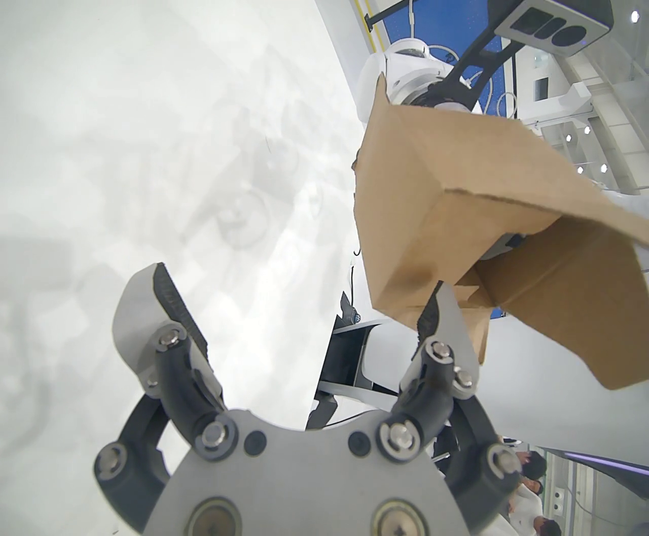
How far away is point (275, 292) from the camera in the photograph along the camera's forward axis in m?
0.34

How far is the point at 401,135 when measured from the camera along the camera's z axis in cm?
11.1

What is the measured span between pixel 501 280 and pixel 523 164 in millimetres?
71

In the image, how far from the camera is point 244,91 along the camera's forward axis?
290mm

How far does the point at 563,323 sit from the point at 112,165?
306 millimetres

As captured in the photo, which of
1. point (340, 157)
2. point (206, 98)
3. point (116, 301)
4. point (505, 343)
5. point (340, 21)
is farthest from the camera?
point (340, 21)

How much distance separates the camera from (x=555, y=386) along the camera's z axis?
0.31 meters

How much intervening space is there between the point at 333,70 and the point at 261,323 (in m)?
0.51

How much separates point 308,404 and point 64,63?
47.6 centimetres

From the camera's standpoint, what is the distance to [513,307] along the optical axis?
0.442ft

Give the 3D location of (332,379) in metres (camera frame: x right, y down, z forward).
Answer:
(0.077, 0.371, 0.831)

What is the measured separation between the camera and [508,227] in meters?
0.09

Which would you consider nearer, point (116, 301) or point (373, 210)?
point (373, 210)

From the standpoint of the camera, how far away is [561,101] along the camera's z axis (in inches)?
144.05

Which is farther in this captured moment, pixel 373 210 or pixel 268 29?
pixel 268 29

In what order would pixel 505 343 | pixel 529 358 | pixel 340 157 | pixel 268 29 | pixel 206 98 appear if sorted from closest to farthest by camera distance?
pixel 206 98, pixel 268 29, pixel 529 358, pixel 505 343, pixel 340 157

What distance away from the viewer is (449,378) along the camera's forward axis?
7.6 cm

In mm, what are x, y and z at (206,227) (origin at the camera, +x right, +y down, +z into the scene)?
(-107, -46, 249)

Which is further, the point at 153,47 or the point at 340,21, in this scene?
the point at 340,21

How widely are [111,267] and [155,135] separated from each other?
0.399 ft

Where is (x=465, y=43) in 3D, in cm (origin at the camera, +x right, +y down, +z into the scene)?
(139.9, -206.1, 201.3)

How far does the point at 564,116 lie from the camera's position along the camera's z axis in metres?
3.70

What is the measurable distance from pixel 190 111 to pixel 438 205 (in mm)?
262
